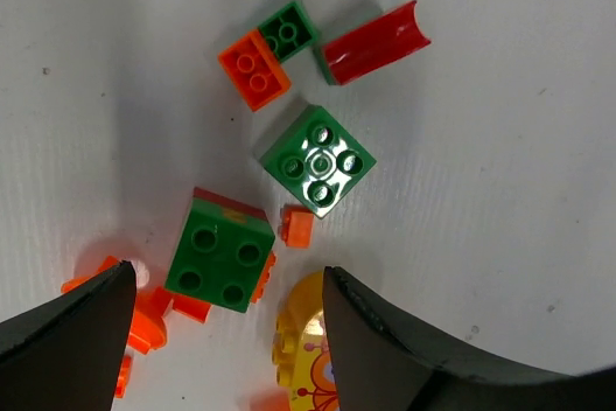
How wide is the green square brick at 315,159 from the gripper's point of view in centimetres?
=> 3.4cm
